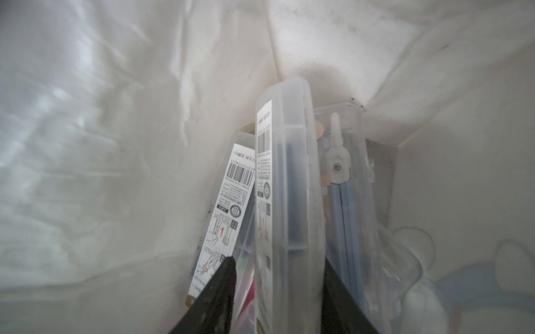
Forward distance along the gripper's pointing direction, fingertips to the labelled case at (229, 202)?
Roughly 3.3 centimeters
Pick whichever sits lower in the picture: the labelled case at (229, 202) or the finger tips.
The finger tips
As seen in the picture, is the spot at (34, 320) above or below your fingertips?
Below
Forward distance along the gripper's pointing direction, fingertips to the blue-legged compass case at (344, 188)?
Roughly 1.9 centimeters
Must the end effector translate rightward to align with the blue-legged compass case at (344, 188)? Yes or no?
Yes
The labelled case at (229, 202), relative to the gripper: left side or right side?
Left
